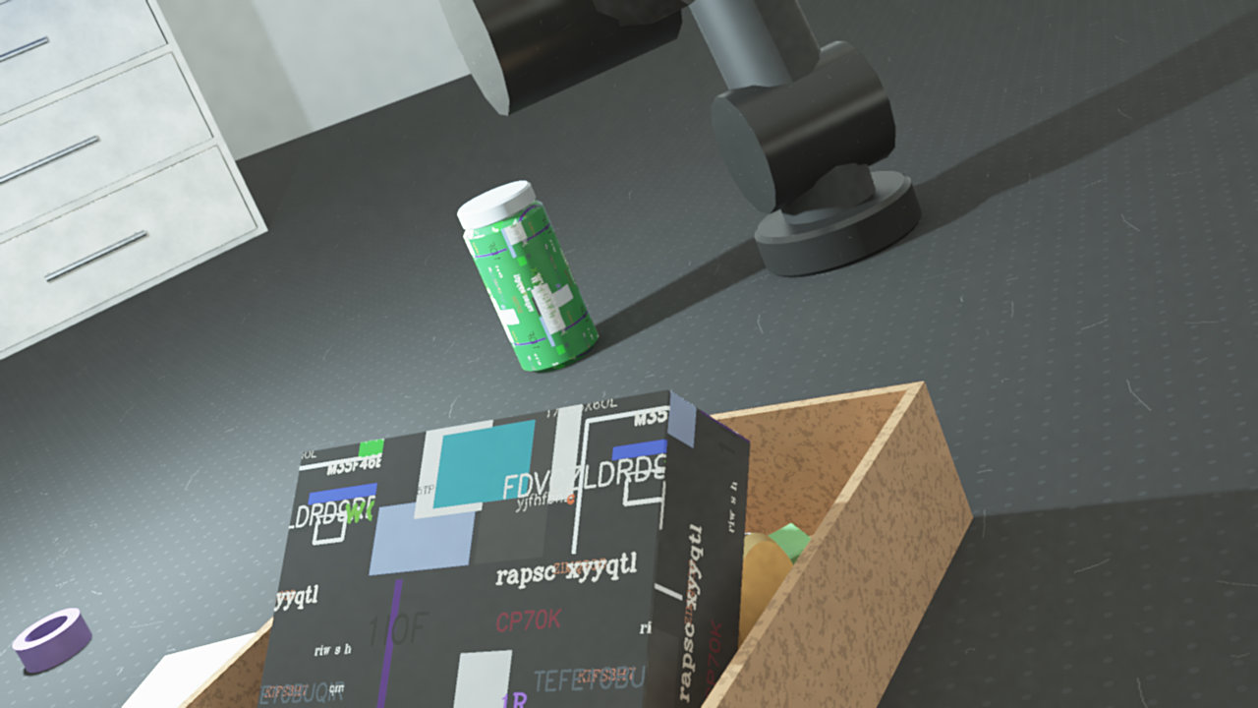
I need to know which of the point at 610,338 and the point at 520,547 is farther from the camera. the point at 610,338
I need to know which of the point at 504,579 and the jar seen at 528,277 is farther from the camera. the jar seen at 528,277
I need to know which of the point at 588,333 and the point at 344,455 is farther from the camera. the point at 588,333
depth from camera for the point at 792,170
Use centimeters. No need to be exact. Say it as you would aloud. one hundred sixteen centimetres
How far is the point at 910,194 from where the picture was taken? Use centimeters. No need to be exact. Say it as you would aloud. one hundred nineteen centimetres
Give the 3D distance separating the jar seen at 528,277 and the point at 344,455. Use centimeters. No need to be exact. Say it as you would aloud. forty-nine centimetres
